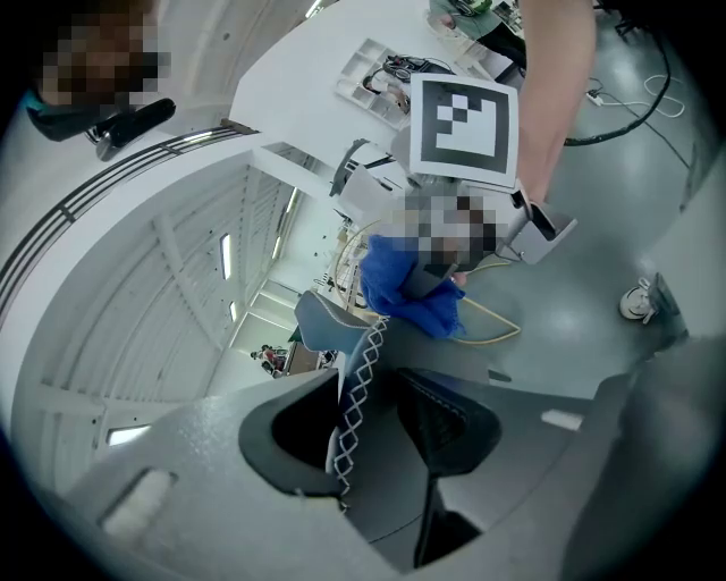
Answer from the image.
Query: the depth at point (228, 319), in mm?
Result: Around 4270 mm.
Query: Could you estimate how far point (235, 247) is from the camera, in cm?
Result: About 332.7 cm.
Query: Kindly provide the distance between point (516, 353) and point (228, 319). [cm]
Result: Straight line: 605.7 cm.
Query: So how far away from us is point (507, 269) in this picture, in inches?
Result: The depth is 29.2 in.
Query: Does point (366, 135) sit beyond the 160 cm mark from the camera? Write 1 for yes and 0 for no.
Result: 1
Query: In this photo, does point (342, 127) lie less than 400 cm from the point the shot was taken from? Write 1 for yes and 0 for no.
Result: 1
